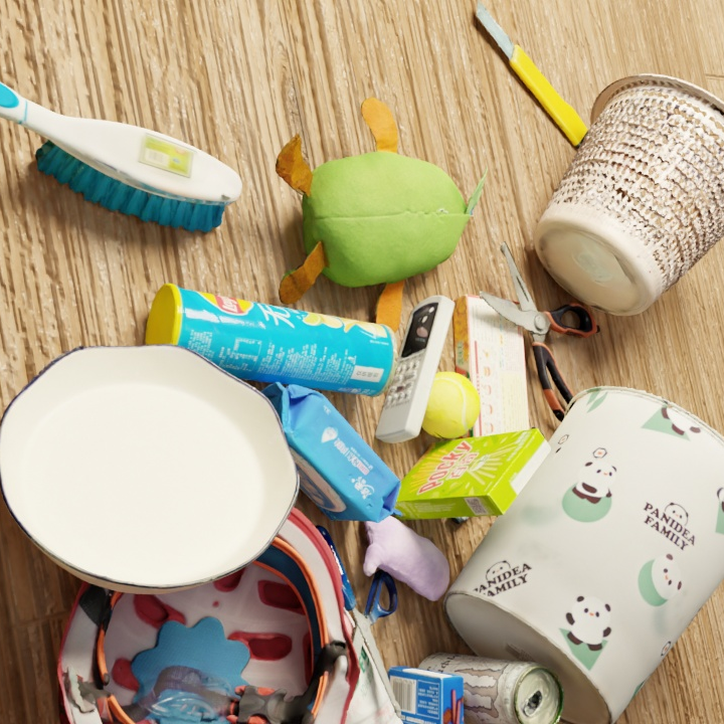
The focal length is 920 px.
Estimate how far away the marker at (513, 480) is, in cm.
93.1
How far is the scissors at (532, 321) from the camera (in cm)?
100.0
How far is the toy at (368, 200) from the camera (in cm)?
87.6
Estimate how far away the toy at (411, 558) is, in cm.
85.3
